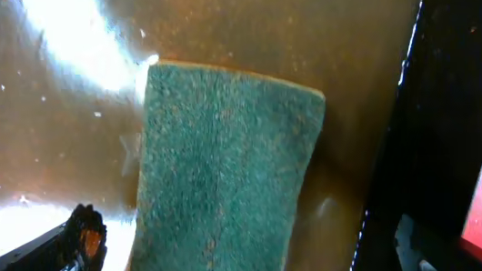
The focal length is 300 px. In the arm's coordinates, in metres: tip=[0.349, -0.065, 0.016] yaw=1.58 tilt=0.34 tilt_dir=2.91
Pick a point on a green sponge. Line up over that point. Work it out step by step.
Green sponge: at (235, 121)
Spot straight below the gripper: (248, 227)
Offset right in the image ~ -0.005 m
Offset up in the image ~ 0.034 m
Image right, in the arm's axes = (cos(yaw), sin(yaw)) = (cos(1.58), sin(1.58)) = (-0.009, 1.000)
Image up, in the arm's axes = (-sin(yaw), cos(yaw)) = (-1.000, -0.009)
Move = offset right * image right + offset up * image up = -0.005 * (-0.009, 1.000) + 0.034 * (-1.000, -0.009) = (-0.034, -0.005) m
New position = tip + move = (0.349, -0.065) + (-0.034, -0.005) = (0.315, -0.070) m
Length of the move = sqrt((-0.034)**2 + (-0.005)**2) = 0.034 m
Lined up to begin with (within 0.02 m)? 0.034 >= 0.02, so no
